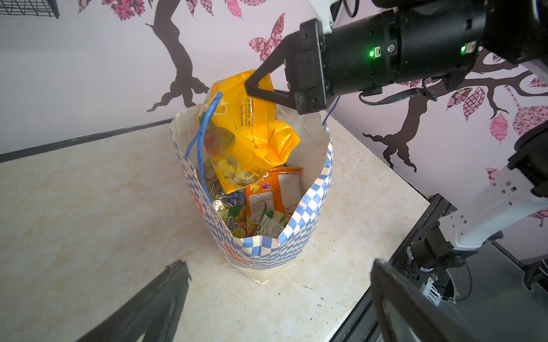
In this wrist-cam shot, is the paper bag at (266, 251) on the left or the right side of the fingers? Left
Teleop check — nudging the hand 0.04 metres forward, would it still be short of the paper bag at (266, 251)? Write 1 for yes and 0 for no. 1
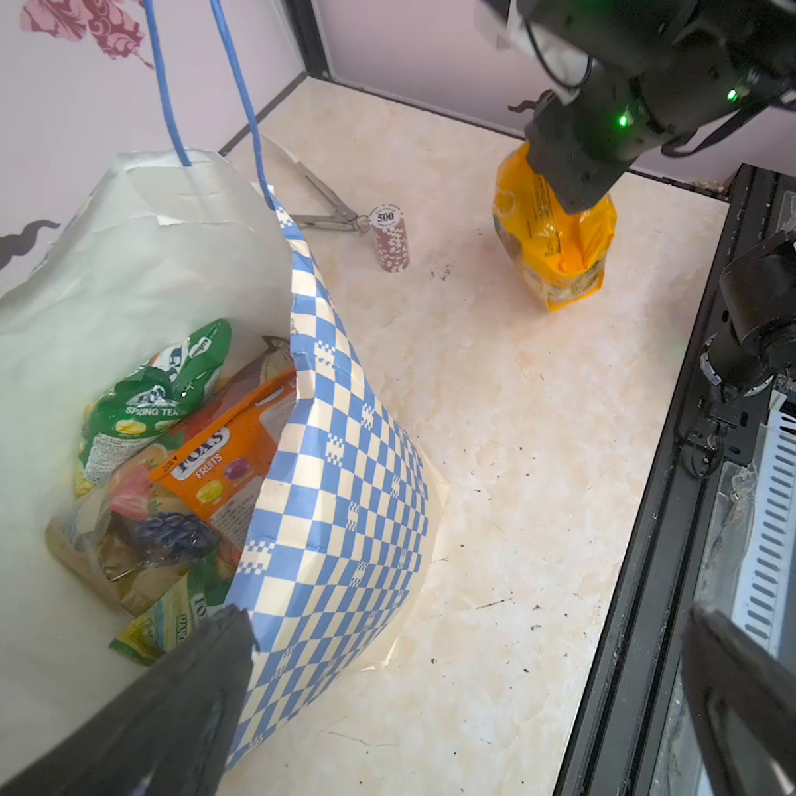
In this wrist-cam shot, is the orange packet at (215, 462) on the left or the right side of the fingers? Left
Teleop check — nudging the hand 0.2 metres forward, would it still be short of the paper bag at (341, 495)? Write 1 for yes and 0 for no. 0
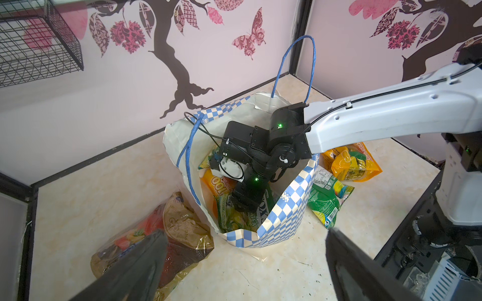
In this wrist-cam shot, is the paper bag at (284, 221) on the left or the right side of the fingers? Right
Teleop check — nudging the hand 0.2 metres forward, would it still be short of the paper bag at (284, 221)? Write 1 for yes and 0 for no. 0
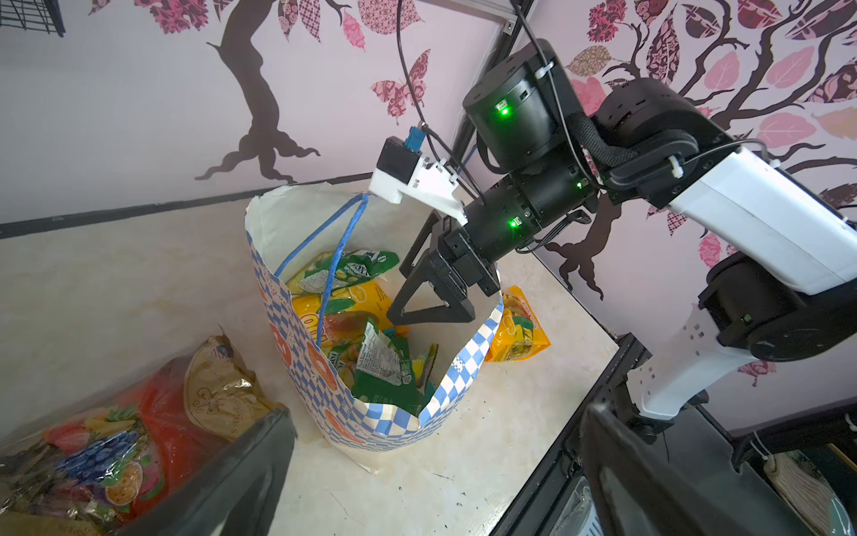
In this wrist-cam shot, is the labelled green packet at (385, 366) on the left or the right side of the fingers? Left
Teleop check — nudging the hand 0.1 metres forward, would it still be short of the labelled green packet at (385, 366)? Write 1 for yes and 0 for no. 1
